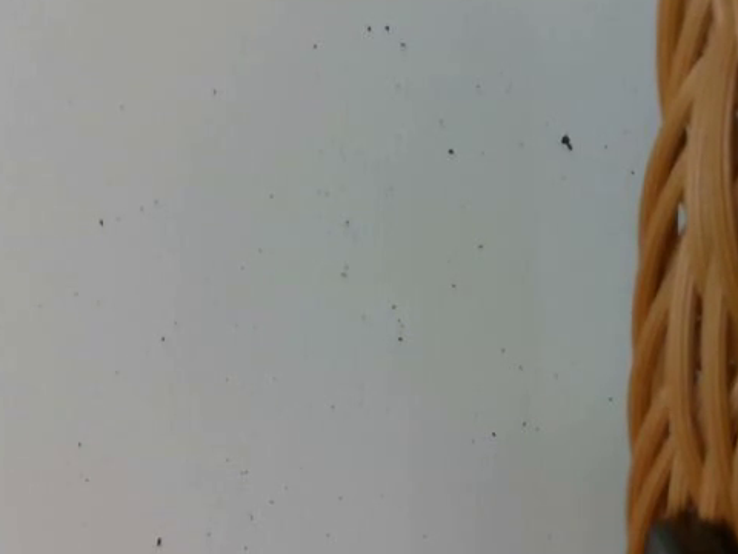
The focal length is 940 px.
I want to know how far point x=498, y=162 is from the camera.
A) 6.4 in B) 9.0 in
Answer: B
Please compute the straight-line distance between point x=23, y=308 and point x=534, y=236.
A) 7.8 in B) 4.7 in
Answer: B
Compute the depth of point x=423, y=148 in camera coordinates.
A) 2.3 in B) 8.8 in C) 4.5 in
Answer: B
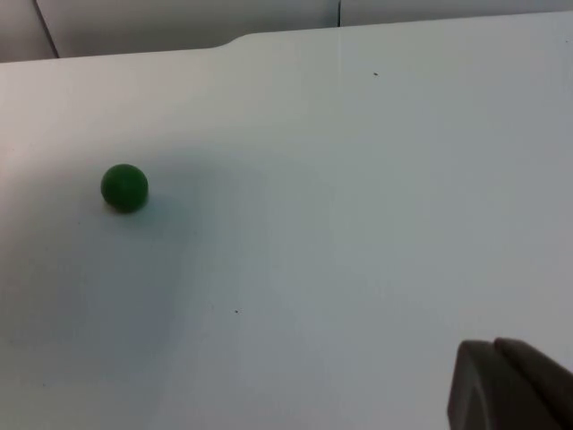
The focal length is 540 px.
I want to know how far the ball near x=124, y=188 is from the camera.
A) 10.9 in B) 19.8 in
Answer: B
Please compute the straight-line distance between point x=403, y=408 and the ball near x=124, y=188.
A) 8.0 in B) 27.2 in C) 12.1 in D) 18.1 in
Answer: C
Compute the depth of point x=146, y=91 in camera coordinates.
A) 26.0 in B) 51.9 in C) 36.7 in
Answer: A
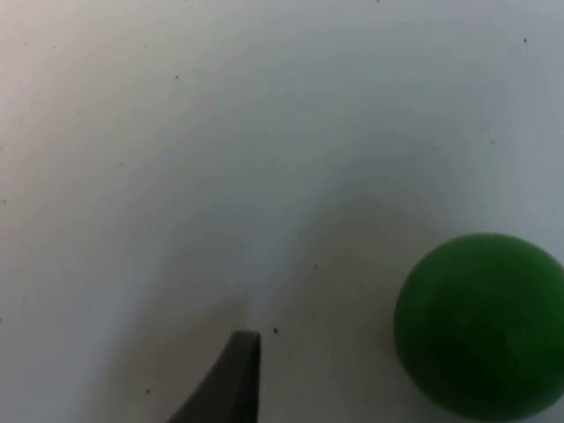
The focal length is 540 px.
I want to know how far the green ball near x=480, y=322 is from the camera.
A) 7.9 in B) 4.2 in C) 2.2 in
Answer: B
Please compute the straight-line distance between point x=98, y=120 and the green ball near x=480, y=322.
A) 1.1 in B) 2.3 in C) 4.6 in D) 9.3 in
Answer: C
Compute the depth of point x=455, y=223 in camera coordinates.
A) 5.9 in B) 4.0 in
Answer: A
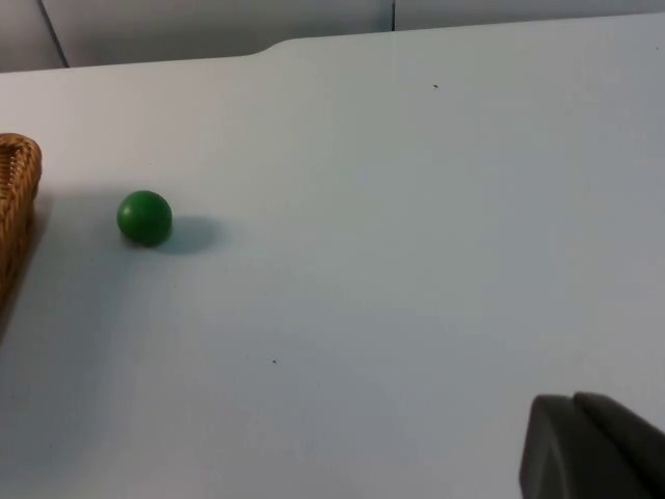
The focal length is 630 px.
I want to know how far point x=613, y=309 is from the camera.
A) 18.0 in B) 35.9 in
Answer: A
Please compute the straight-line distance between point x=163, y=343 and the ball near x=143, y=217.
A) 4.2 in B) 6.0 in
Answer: A
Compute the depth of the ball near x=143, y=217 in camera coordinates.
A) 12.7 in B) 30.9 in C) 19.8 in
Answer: C
